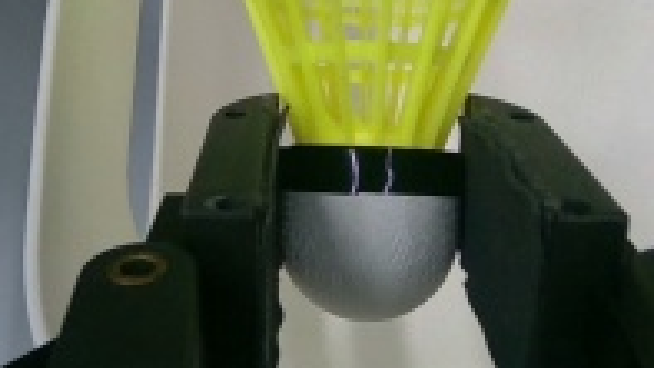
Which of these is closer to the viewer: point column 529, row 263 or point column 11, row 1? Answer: point column 529, row 263
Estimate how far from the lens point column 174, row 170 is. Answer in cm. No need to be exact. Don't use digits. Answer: seventeen centimetres
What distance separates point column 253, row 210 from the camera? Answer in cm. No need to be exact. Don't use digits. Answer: seven centimetres
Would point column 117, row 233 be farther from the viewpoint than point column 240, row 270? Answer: yes
